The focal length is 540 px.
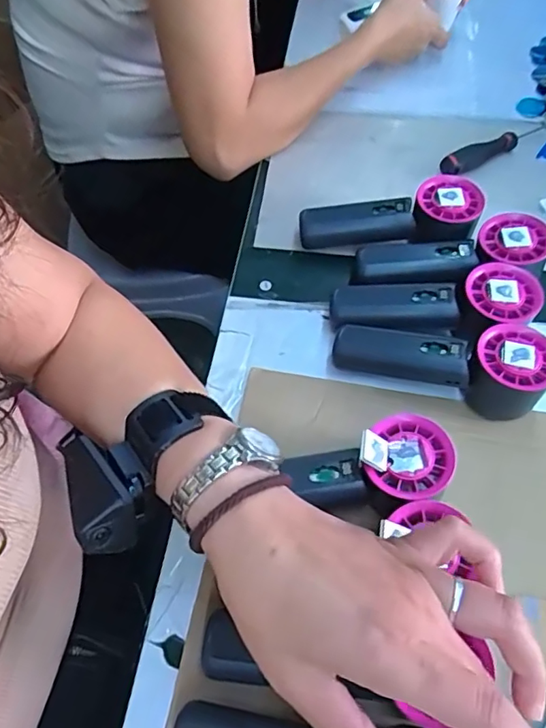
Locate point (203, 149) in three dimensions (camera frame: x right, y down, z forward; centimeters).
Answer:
(-7.0, -21.9, 54.4)

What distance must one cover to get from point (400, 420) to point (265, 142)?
0.326m

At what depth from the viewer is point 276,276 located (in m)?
0.488

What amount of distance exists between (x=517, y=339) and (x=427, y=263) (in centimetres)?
10.1

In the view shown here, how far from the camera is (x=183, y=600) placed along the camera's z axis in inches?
13.83

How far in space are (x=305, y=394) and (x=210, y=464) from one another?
0.544 feet

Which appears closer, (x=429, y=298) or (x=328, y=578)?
(x=328, y=578)

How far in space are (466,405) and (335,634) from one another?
24.3 centimetres

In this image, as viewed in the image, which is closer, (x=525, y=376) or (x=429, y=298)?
(x=525, y=376)

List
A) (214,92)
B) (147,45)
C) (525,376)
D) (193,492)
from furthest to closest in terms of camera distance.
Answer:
(147,45), (214,92), (525,376), (193,492)

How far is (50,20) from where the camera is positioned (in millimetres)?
567

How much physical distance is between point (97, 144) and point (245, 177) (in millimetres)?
193

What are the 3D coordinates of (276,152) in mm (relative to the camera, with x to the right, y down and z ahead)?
(4, -220, 555)

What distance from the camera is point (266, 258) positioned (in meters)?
0.504

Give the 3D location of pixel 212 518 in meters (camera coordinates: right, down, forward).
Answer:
(-0.028, 0.073, 0.255)

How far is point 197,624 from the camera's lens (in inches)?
13.41

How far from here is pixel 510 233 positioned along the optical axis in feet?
1.438

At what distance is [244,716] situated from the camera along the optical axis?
0.955 ft

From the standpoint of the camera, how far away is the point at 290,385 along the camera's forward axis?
1.398 feet

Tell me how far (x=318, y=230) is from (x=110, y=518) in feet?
1.038

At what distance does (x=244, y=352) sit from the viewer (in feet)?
1.459

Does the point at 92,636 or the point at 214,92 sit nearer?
the point at 92,636

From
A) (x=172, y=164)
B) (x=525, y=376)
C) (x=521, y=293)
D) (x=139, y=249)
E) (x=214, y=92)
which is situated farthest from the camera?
(x=139, y=249)
